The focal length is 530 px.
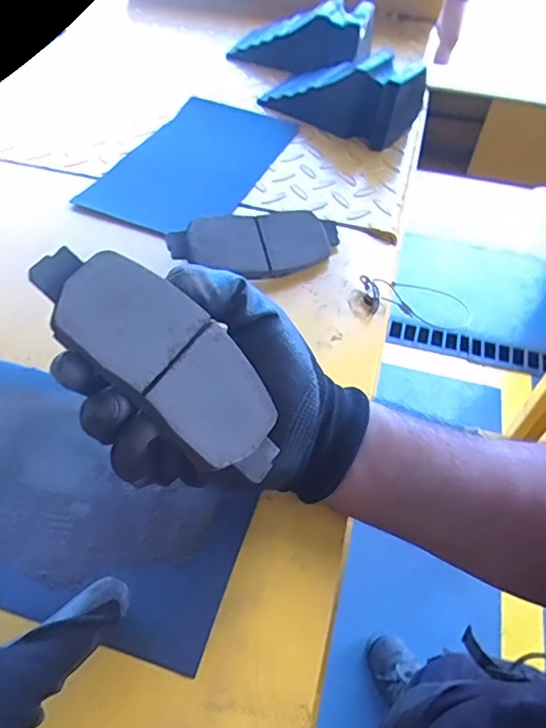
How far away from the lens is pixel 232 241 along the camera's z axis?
42.6 cm

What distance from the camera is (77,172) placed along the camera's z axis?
0.53m

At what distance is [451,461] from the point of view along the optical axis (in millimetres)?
301

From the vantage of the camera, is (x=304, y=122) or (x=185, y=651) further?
(x=304, y=122)

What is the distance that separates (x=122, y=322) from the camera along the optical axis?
0.806 feet

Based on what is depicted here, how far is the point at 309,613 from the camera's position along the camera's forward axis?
0.28 meters

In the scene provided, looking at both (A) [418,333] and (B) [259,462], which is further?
(A) [418,333]

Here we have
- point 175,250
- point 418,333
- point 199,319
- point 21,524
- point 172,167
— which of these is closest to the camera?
point 199,319

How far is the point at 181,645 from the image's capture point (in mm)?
266

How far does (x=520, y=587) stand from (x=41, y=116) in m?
0.65

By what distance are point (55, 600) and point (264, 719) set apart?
12.1 centimetres

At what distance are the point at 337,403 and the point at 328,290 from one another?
6.07 inches

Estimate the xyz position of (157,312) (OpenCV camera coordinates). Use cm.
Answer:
(-5.6, -2.5, 25.5)

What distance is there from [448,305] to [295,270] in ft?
6.42

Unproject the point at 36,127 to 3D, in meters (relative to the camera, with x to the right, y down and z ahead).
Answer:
(-0.260, -0.259, 0.579)

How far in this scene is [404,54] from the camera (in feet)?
2.50

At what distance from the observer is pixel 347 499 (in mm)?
304

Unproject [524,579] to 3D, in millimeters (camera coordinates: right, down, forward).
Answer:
(149, 127, 312)

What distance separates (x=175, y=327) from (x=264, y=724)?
19.4 centimetres

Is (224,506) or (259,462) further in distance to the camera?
(224,506)

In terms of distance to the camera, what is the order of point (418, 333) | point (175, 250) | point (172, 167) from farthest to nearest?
point (418, 333), point (172, 167), point (175, 250)

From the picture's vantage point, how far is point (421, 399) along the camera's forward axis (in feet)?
6.09

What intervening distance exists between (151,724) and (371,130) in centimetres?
54.5
